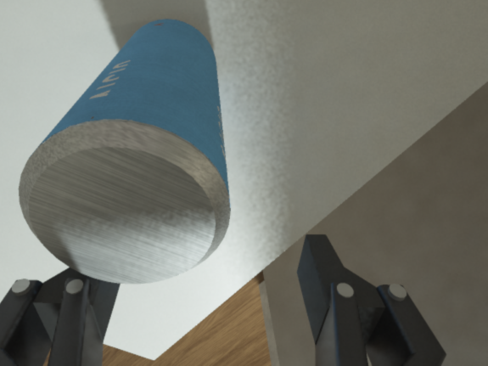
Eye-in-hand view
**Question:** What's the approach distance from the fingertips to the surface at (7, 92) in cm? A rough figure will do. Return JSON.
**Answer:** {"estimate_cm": 11}

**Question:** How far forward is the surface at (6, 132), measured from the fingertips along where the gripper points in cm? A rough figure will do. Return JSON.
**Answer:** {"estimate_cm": 11}

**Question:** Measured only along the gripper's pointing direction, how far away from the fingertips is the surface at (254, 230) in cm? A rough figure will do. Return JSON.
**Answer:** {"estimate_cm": 11}

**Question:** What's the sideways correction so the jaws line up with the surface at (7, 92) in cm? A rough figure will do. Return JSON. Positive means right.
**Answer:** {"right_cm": -13}

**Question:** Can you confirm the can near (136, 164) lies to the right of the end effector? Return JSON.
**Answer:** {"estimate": false}

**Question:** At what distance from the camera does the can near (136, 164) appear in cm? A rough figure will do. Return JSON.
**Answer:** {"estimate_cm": 7}

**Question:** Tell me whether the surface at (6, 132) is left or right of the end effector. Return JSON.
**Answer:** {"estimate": "left"}

